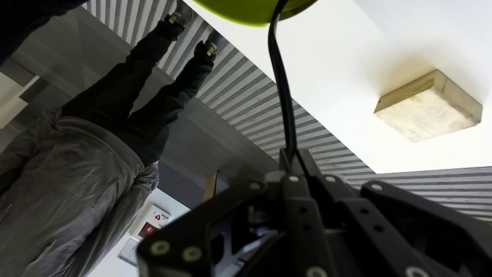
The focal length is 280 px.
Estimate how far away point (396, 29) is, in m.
0.271
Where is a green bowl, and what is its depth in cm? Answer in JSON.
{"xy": [250, 12], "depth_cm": 24.6}
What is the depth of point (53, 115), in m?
1.010
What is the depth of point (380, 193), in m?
0.115
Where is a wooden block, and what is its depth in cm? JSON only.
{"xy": [428, 109], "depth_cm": 29.7}
